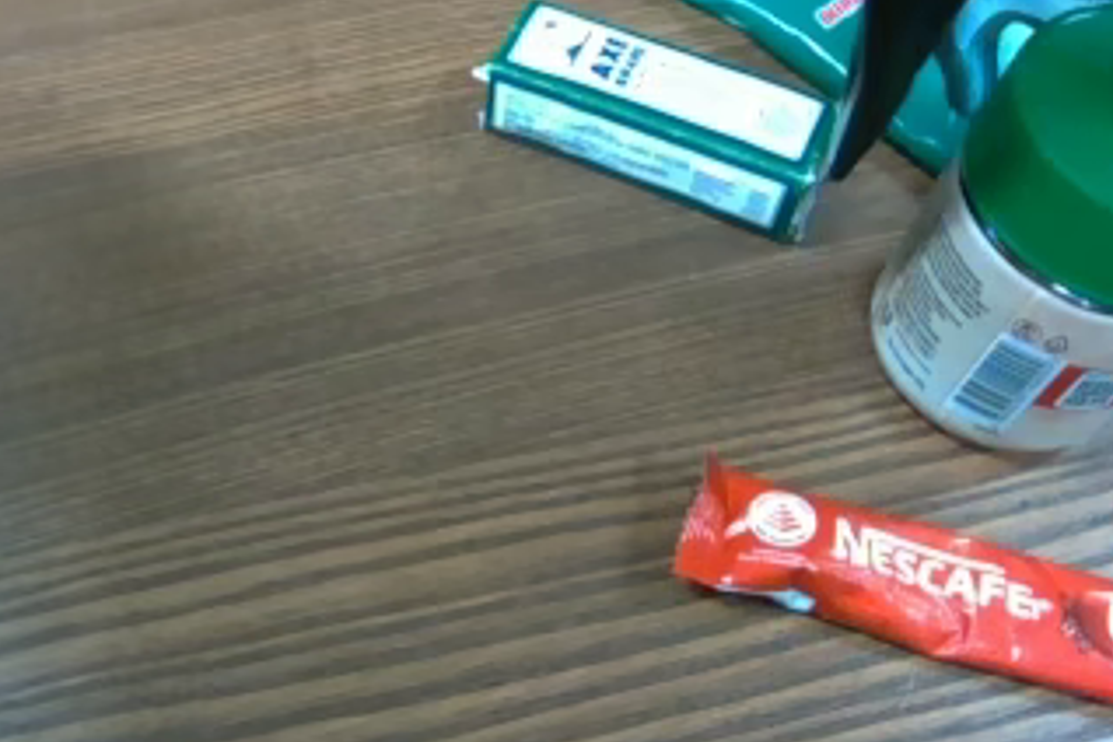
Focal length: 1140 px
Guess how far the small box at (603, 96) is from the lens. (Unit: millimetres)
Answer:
Looks like 301 millimetres.
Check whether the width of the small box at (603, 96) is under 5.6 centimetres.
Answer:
yes
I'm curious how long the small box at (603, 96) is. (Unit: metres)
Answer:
Around 0.090 metres long.
